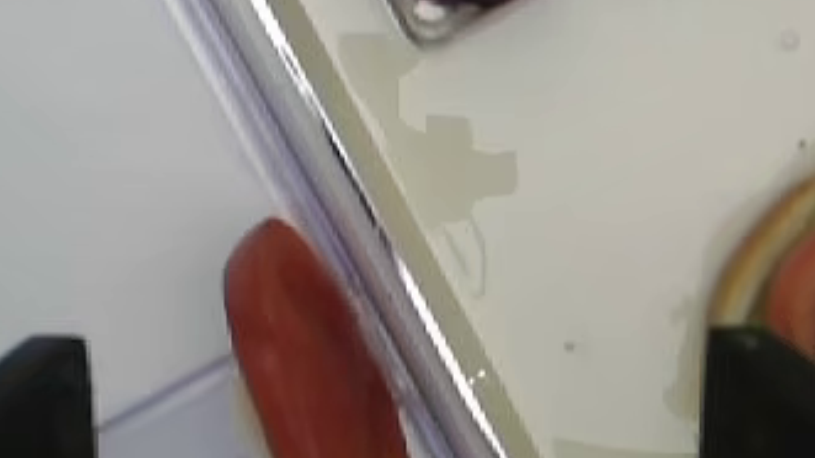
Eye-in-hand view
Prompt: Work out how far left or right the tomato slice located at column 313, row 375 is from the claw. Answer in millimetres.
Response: left: 17

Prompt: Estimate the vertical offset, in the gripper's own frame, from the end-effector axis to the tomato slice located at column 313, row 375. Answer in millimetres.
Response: down: 85

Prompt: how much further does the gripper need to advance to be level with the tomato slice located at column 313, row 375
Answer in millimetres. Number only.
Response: 142

